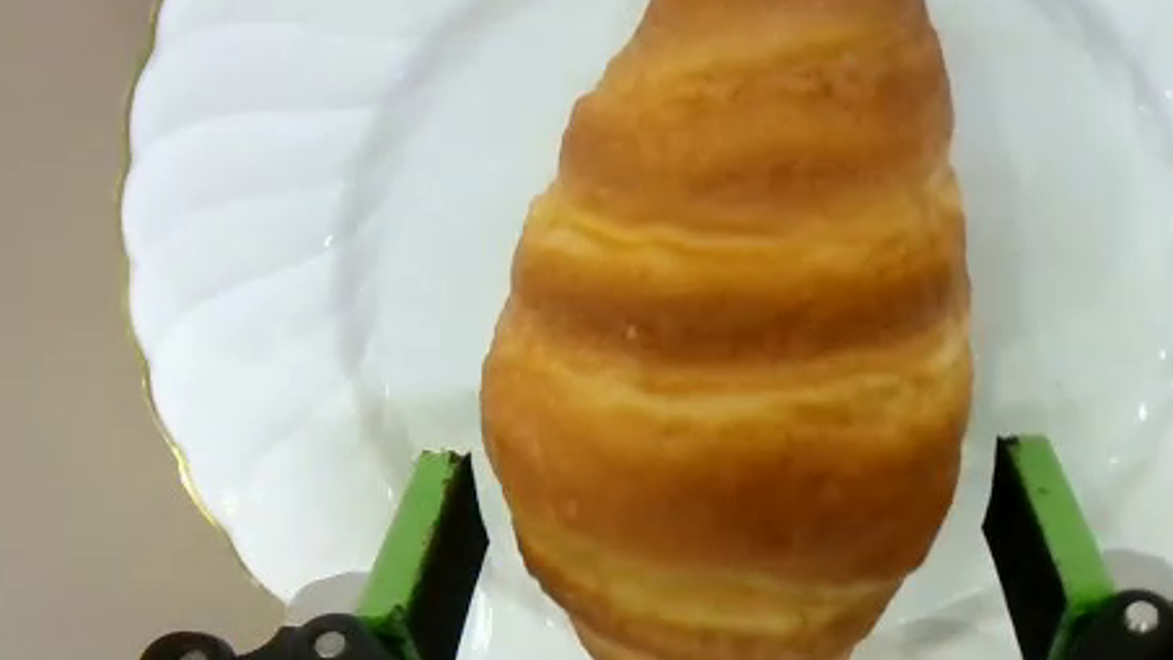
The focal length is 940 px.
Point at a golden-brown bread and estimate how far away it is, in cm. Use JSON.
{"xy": [726, 376], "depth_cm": 10.8}
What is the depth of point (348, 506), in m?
0.161
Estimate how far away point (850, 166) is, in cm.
10.8
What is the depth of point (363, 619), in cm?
9.7
